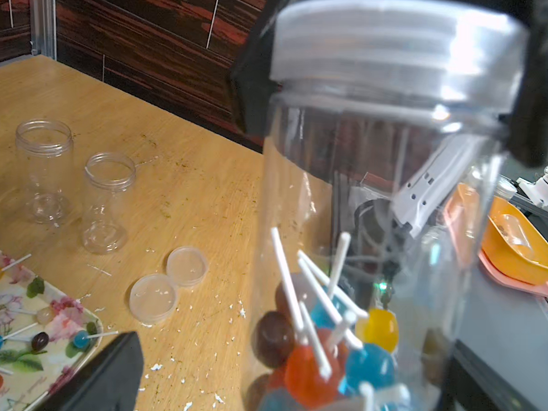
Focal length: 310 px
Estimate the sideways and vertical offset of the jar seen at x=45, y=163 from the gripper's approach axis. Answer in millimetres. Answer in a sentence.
The sideways and vertical offset from the gripper's axis to the jar seen at x=45, y=163 is 265 millimetres left and 61 millimetres down.
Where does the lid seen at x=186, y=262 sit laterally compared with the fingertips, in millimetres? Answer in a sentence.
The arm's lateral step to align the jaws with the lid seen at x=186, y=262 is 128 millimetres left.
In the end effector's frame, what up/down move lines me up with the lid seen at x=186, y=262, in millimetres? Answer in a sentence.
In gripper coordinates, the vertical correction needed to align with the lid seen at x=186, y=262 is 212 millimetres down.
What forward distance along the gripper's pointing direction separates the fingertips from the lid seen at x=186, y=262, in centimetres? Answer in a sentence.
Only counting the approach direction, the lid seen at x=186, y=262 is forward of the fingertip plane by 27.1 centimetres.
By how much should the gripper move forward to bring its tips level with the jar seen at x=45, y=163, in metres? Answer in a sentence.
Along the tool axis, the jar seen at x=45, y=163 sits beyond the tool tip by 0.256 metres.
